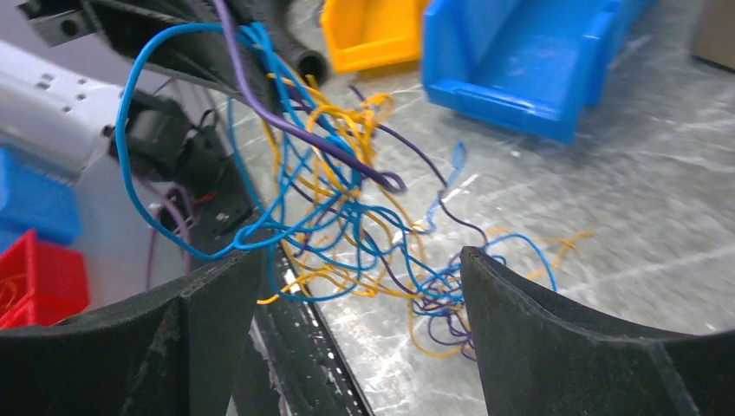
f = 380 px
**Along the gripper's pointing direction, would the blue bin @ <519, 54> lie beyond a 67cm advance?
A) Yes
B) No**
B

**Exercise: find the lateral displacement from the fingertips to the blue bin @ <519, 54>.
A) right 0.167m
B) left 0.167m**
A

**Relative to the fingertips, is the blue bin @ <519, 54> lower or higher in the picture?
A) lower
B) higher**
B

